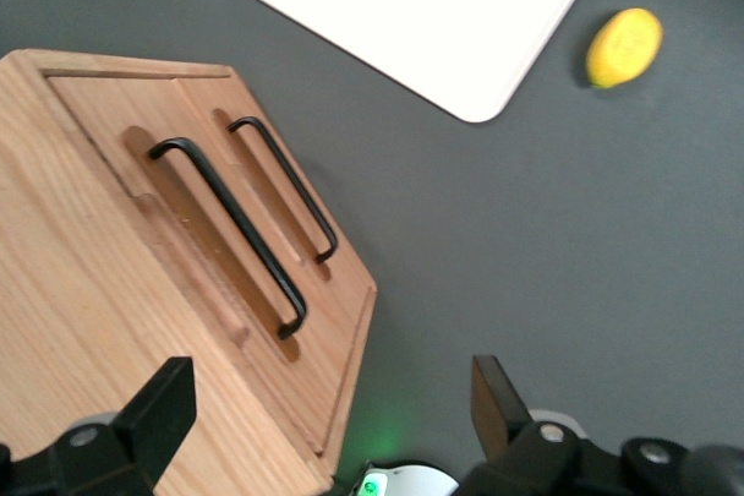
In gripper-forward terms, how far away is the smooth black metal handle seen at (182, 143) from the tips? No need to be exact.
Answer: about 18 centimetres
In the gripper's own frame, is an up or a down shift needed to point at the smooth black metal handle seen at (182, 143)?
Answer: up
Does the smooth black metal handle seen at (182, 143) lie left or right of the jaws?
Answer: left
